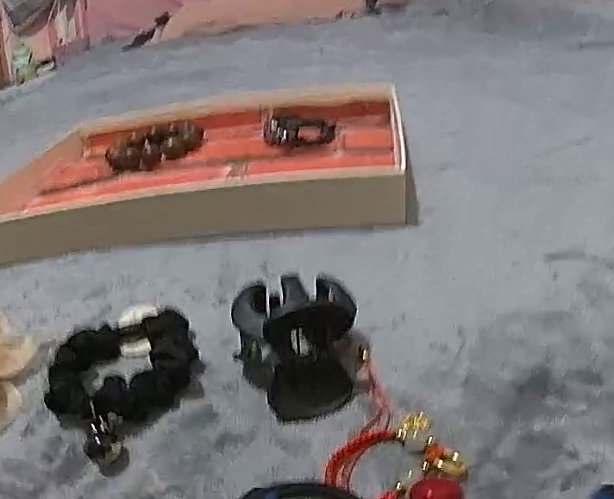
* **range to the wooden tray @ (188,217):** 0.307 metres
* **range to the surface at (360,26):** 1.256 metres
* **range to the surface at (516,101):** 0.542 metres
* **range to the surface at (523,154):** 0.389 metres
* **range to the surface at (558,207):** 0.299 metres
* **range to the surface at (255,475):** 0.167 metres
